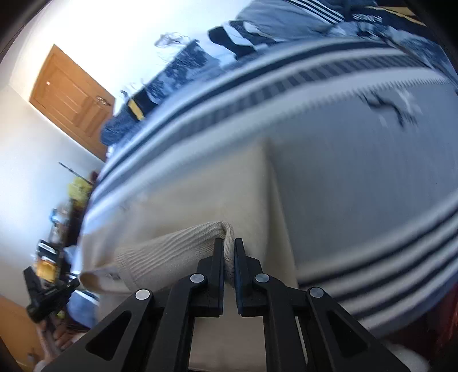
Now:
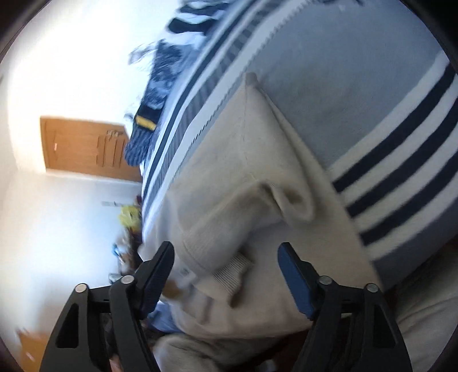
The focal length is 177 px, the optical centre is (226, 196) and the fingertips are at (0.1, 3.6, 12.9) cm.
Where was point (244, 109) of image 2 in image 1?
[245, 170]
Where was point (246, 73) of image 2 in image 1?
[264, 135]
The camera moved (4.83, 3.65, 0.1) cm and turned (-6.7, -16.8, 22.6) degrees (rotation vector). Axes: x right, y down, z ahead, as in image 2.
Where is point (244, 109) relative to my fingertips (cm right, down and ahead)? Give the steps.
In image 1: (245, 170)
Lens distortion: small
Without the rotation = (245, 170) rotated by (6.7, 16.8, -22.6) degrees = (283, 129)
Parallax in x = 283 - 244 = 39 px
Pixels from centre = 283 - 226 = 57 px
Depth = (focal length * move right - pixels from centre * move ahead) / parallax = (177 * 4.83 - 57 * 0.1) / 39 = (854.91 - 5.7) / 39 = 849.21 / 39 = 21.8 cm
Right of the camera: about 2.5 cm
Down from the camera: about -11.9 cm
Offset = (right, down, depth) - fingertips = (2.5, -11.9, 21.8) - (0.1, 3.6, 12.9) = (2.4, -15.5, 8.9) cm
Between the fingers? no
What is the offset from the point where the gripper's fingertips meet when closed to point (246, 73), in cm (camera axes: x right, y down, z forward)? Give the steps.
In image 1: (264, 135)
Lens distortion: too large to triangulate
Depth: about 22.1 cm
Right of the camera: about 3.2 cm
Down from the camera: about -18.9 cm
Offset = (right, down, depth) - fingertips = (3.2, -18.9, 22.1) - (0.1, 3.6, 12.9) = (3.1, -22.5, 9.2) cm
Between the fingers? no
